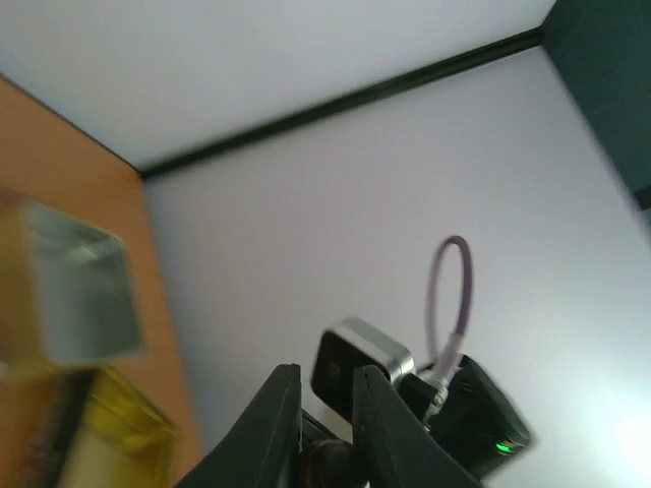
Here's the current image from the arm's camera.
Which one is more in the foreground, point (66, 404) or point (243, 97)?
point (66, 404)
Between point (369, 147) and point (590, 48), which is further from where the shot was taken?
point (590, 48)
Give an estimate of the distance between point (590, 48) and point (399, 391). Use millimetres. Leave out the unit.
3270
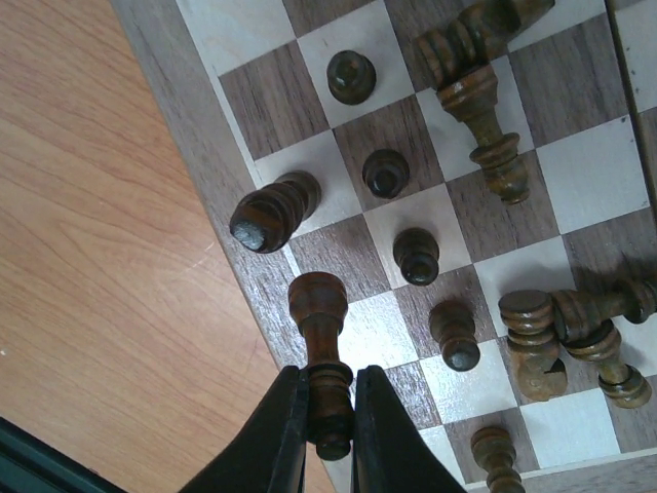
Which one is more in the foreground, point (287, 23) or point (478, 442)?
point (287, 23)
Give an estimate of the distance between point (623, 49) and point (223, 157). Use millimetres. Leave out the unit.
131
